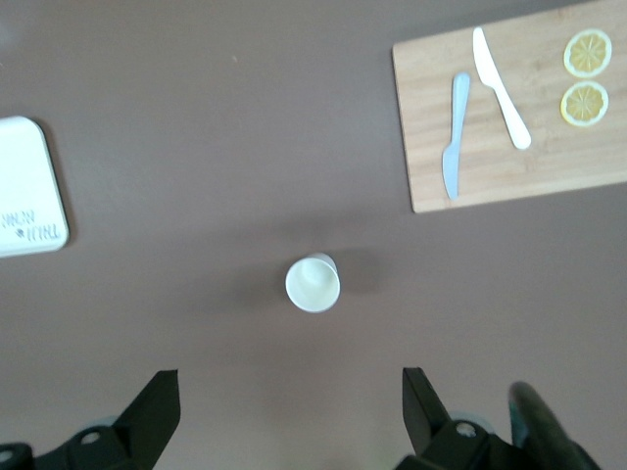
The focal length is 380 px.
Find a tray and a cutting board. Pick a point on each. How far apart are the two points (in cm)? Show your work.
Tray: pixel (29, 187), depth ≈ 63.3 cm
Cutting board: pixel (509, 158), depth ≈ 53.7 cm
Gap in the image plane ≈ 76.0 cm
Depth gap = 63.3 - 53.7 = 9.6 cm
Total distance = √(gap in the image plane² + depth gap²) = √(76.0² + 9.6²) = 76.6 cm
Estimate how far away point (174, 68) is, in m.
0.58
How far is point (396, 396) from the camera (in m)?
0.64
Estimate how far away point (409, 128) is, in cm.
54.5
